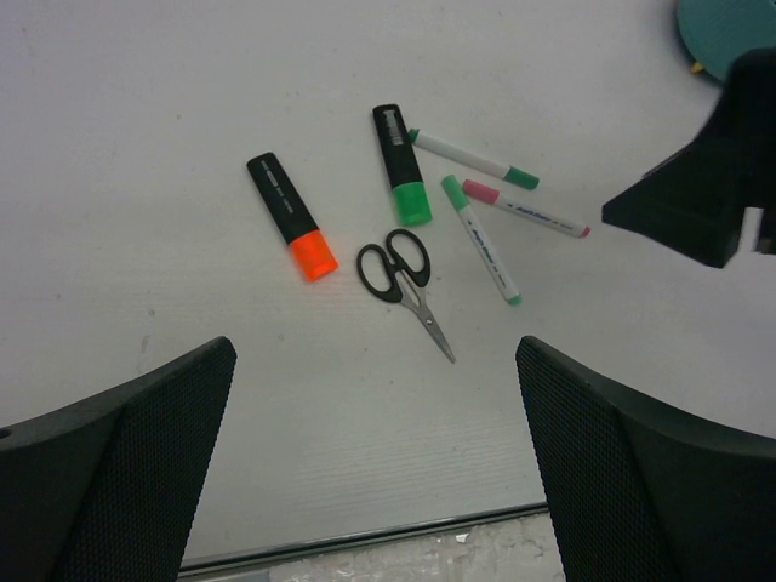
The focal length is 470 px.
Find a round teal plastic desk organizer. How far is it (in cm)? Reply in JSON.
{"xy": [718, 29], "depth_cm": 44.1}
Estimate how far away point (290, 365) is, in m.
0.351
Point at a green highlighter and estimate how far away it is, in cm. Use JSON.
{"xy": [403, 170], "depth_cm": 38.1}
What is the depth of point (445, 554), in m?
0.347
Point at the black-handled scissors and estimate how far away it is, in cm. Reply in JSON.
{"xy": [408, 284], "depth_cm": 38.0}
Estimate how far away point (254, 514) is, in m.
0.329
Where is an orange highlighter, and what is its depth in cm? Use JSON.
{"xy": [297, 227], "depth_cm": 35.4}
